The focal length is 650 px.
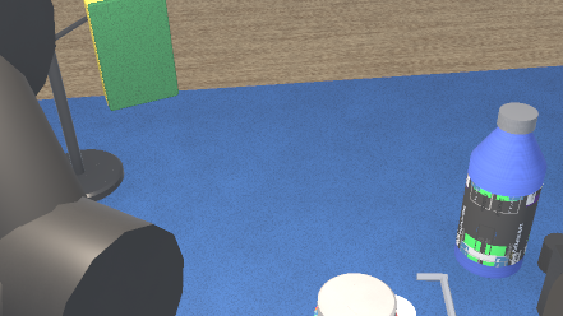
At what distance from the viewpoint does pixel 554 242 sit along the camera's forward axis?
2.020ft

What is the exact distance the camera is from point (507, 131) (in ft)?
1.812

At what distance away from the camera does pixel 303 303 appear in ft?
1.957

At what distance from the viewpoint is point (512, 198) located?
56.6 cm

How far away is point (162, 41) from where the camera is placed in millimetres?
624
